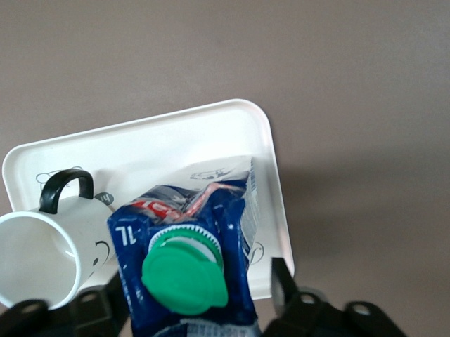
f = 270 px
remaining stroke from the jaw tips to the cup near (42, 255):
12.1 cm
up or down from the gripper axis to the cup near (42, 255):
Down
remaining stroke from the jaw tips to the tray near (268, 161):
12.7 cm
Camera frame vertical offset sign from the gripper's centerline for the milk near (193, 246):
Up
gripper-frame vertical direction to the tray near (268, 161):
Up
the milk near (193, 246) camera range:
9.7 cm
